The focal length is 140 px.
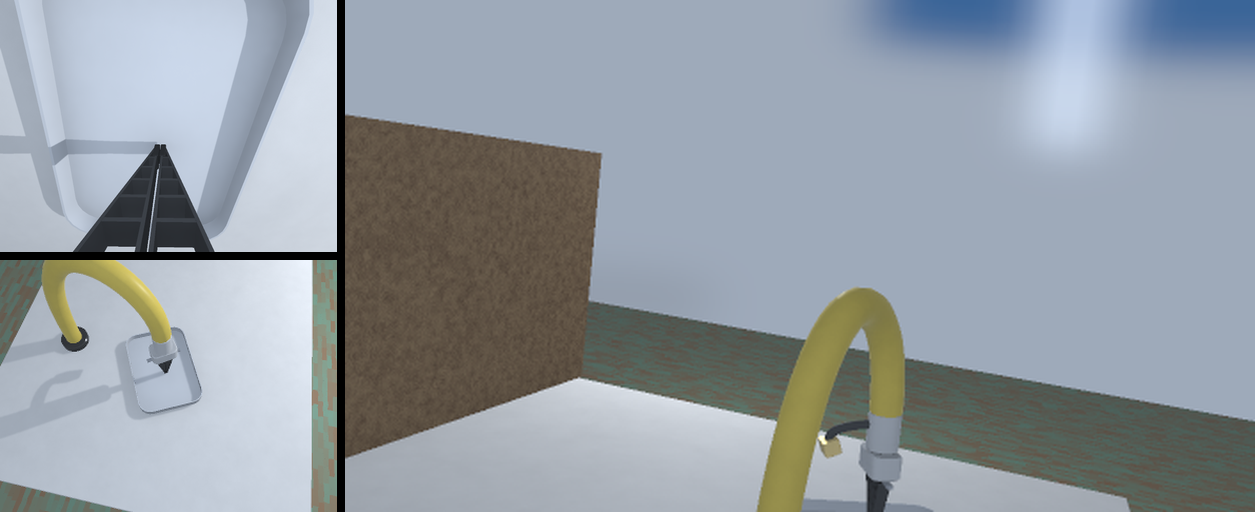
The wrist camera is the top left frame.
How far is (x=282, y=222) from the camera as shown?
0.200 m

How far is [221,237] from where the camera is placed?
0.212m

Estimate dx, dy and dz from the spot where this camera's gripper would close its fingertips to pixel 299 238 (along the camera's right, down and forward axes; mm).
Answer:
(212, 150, 68)

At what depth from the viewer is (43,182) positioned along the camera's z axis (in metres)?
0.172

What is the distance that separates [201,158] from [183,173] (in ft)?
0.095

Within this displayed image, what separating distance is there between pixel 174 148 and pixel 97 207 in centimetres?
13.7

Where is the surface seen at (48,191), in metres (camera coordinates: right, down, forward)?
(-0.155, 0.086, 0.178)

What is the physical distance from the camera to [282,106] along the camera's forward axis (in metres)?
0.137

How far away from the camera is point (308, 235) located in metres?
0.210

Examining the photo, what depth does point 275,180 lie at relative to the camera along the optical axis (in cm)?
17.1

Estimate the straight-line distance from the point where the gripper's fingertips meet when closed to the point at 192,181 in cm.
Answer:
6.1

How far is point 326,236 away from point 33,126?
426 mm

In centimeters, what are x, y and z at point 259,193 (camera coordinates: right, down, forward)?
(11.8, 8.7, 17.9)

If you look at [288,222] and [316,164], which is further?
[288,222]

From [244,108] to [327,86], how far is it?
0.260 ft

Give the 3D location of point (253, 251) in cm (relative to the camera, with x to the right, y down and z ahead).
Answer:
(14.1, 20.7, 22.6)

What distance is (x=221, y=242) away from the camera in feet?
0.710

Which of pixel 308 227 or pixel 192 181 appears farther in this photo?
pixel 308 227

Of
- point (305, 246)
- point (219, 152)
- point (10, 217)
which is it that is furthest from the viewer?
point (305, 246)

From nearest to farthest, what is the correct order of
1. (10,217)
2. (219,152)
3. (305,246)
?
(219,152) → (10,217) → (305,246)

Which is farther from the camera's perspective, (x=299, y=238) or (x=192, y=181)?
(x=299, y=238)

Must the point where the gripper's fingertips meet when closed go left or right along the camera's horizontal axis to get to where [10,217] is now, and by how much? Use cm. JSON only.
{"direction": "left", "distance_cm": 21.7}

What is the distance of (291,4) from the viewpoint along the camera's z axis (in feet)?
0.331

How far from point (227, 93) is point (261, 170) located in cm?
10.9

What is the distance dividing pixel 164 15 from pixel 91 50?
0.067 meters

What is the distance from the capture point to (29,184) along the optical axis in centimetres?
17.3
